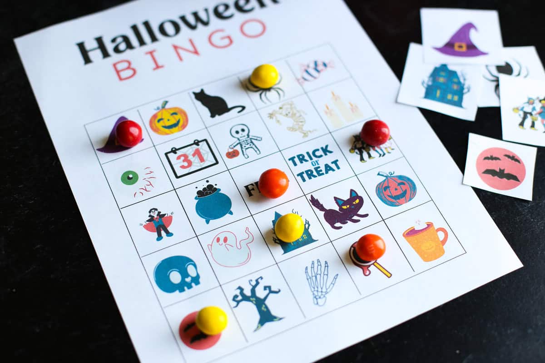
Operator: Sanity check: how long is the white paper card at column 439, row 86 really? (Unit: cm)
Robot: 4.6 cm
